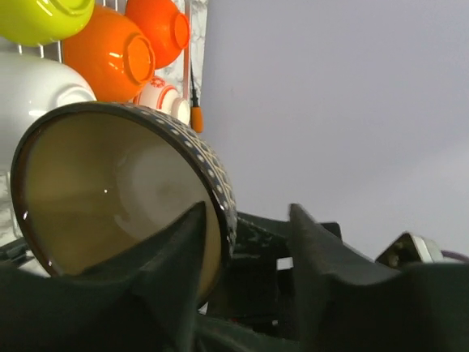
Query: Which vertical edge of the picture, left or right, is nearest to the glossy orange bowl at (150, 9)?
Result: left
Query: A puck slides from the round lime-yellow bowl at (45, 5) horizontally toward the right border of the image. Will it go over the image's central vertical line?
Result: yes
